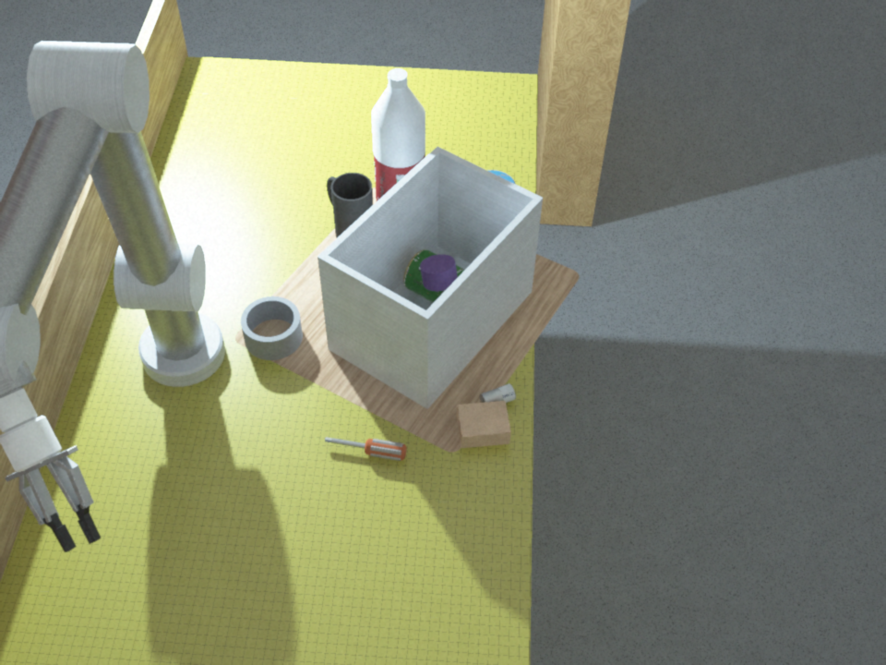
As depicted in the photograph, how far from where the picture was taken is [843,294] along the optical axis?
2.971m

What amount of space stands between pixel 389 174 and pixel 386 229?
154 millimetres

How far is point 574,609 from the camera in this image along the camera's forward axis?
7.777ft

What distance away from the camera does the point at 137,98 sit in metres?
1.239

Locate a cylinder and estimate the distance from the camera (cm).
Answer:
(438, 272), 166.2 cm

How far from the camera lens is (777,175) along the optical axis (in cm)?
327.3

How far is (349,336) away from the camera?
164.6 cm

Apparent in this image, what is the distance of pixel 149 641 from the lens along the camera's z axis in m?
1.405

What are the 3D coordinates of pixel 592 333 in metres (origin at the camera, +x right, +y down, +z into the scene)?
(0.404, 0.004, 2.869)

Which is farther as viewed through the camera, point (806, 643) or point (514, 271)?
point (806, 643)

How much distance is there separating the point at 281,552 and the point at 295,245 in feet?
1.954

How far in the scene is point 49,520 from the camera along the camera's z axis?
1265mm

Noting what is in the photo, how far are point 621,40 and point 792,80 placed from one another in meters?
1.214

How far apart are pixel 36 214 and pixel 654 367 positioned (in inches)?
75.22

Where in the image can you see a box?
[484,424]

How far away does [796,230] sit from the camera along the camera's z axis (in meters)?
3.126

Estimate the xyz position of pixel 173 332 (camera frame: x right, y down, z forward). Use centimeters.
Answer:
(-40.7, -0.1, 160.2)

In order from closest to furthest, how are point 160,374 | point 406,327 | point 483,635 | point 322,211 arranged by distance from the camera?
point 483,635 → point 406,327 → point 160,374 → point 322,211

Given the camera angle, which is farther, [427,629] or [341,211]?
[341,211]
